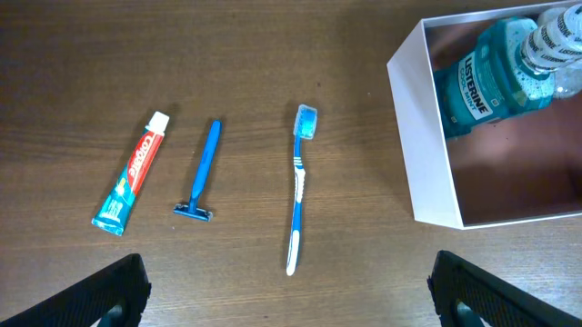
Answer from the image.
### To crop away whatever lies beyond the toothpaste tube, on the side opposite the mouthwash bottle @ x=496, y=86, which edge of the image would you trim, right or left?
[A] left
[B] right
[A]

### From the camera's perspective, if the gripper moves sideways to knock the toothpaste tube aside, is the gripper side farthest from the toothpaste tube its right or left?
[A] right
[B] left
[A]

### The mouthwash bottle @ x=496, y=86 lands on which side, right or left, if the image is flipped side-to-side?
[A] right
[B] left
[B]

